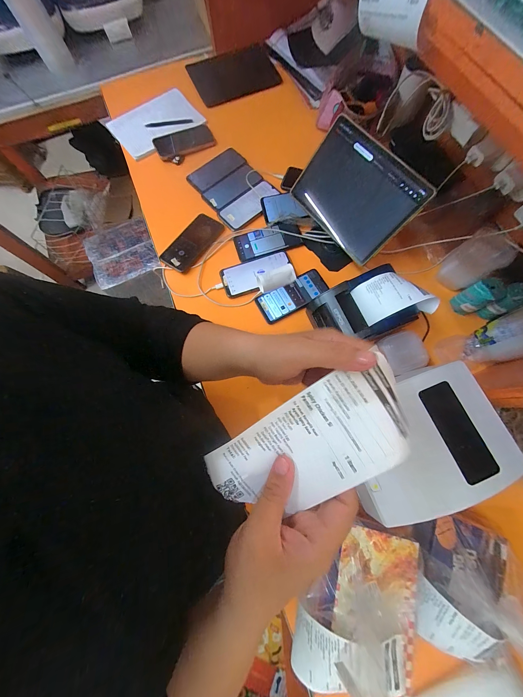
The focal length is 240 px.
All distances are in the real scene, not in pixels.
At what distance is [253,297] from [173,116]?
658mm

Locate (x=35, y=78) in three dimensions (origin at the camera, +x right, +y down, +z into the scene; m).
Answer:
(-0.798, -0.954, 0.848)

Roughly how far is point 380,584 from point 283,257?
614mm

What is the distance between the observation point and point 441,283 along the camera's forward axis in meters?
0.551

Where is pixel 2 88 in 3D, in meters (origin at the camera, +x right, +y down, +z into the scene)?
(-0.956, -0.962, 0.887)

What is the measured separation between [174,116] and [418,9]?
2.531ft

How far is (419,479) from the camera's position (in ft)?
1.055

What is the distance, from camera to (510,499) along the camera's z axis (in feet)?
1.482

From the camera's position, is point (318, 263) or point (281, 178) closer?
point (318, 263)

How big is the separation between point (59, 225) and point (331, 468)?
2102mm

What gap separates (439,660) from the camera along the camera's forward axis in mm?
391

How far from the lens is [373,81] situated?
1.987ft

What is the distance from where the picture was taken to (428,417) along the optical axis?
1.083ft

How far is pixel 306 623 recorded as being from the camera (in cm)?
32.1

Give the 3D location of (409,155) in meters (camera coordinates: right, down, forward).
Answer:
(0.355, -0.465, 0.578)

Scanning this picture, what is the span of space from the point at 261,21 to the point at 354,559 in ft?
4.241

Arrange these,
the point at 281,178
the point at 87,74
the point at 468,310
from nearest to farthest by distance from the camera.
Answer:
the point at 468,310, the point at 281,178, the point at 87,74

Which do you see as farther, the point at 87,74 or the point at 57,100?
the point at 87,74

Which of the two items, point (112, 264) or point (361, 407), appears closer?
point (361, 407)

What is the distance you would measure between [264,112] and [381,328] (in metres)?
0.828

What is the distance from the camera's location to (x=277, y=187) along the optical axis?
0.653 meters

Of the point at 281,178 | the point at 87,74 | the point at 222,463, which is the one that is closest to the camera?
the point at 222,463

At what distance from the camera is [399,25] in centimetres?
22.5
